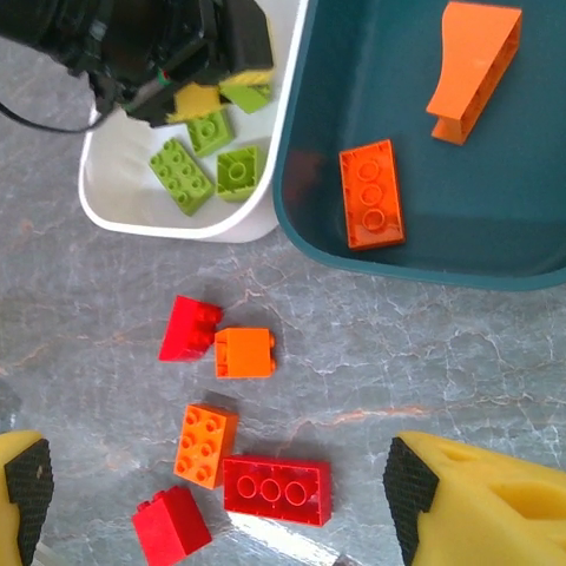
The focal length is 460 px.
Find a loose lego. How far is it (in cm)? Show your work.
Location: (276, 487)
Edge pixels: (222, 485), (331, 495)
Size in the image = sqrt((331 - 222)^2 + (495 - 485)^2) = 109 px
Physical size: about 6.7 cm
Depth = focal length * physical size / size in the image = 460 * 6.7 / 109 = 28.3 cm
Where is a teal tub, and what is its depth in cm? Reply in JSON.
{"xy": [494, 177], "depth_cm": 25.8}
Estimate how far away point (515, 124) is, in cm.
25.7
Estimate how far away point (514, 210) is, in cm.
25.0
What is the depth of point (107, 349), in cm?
38.8
